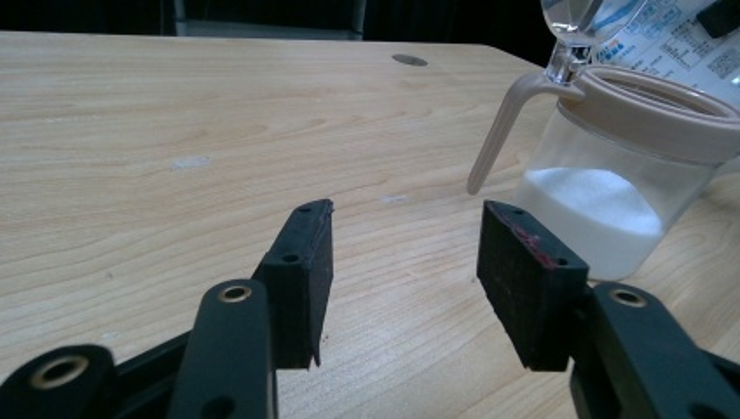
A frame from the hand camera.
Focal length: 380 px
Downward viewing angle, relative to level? 36°
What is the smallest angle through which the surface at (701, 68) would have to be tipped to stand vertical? 19°
